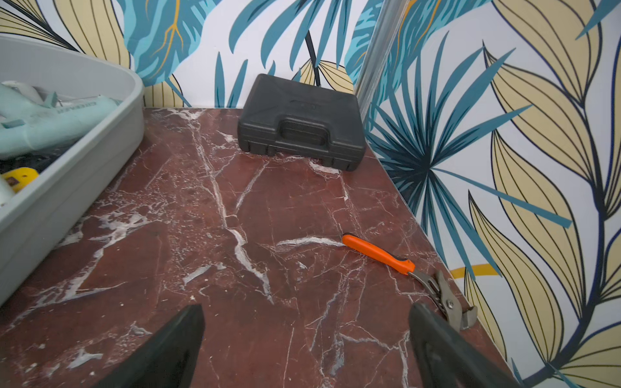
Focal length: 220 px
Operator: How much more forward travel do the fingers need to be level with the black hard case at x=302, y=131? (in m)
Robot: About 0.34 metres
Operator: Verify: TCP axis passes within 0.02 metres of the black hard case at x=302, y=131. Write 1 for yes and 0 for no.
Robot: 1
